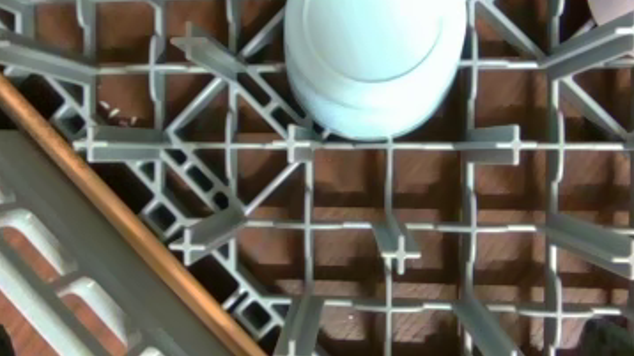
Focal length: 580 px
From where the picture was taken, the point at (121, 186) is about 29 cm away.
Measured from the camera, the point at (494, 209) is 29 cm away.
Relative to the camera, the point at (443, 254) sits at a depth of 29 cm.
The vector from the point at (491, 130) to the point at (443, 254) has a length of 9 cm.
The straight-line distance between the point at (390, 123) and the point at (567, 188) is 11 cm.
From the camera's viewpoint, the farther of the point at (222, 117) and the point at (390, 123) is the point at (222, 117).
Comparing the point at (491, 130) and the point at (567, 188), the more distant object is the point at (567, 188).
